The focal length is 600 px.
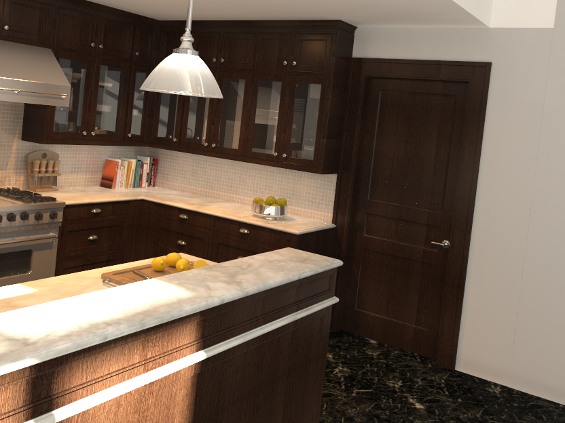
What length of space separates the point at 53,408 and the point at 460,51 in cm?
386

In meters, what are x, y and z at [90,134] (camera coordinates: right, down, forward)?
(-1.71, -0.69, 5.28)

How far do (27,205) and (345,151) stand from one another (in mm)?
2552

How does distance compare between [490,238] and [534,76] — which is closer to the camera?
[534,76]

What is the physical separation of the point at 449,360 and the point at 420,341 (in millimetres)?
290

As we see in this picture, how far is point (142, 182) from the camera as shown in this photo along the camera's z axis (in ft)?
20.0

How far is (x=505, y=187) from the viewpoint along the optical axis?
173 inches

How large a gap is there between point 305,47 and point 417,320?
94.2 inches

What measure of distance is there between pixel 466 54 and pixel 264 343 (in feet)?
9.74

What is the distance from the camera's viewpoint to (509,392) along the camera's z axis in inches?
175

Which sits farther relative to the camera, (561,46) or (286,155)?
(286,155)

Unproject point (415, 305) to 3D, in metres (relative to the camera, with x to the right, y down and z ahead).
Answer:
(1.06, 0.75, 4.95)

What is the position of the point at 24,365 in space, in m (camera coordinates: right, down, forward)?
(-0.64, 0.38, 1.54)

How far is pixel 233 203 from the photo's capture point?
568 cm

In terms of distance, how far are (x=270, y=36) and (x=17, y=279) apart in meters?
2.81

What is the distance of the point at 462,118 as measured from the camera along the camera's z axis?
15.1 feet

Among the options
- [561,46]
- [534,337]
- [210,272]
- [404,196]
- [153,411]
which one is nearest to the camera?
[153,411]

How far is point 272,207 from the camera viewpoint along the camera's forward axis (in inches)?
195

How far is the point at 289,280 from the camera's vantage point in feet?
8.50

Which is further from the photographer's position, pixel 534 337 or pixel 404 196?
pixel 404 196

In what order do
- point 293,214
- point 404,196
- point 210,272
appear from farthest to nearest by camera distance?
1. point 293,214
2. point 404,196
3. point 210,272

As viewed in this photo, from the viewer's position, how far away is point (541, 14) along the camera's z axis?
4163mm

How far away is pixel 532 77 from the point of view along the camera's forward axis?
4.23 meters
